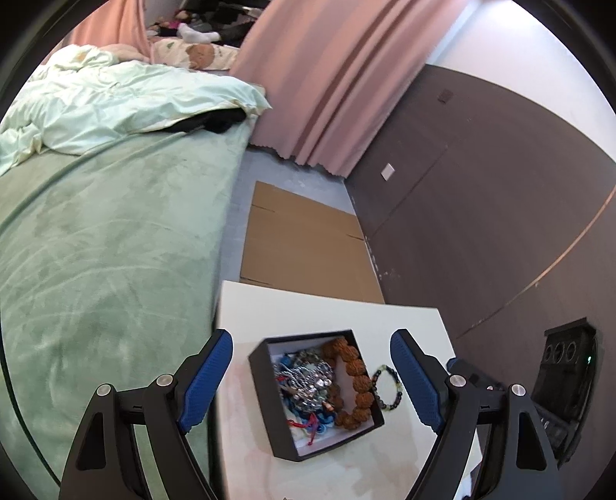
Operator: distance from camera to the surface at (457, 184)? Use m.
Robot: about 0.827 m
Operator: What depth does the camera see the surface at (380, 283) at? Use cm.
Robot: about 117.5 cm
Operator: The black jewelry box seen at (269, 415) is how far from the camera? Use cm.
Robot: about 18.7 cm
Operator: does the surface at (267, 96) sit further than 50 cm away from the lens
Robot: yes
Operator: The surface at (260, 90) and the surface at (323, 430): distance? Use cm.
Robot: about 144.6 cm
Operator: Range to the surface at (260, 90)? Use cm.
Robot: about 103.1 cm
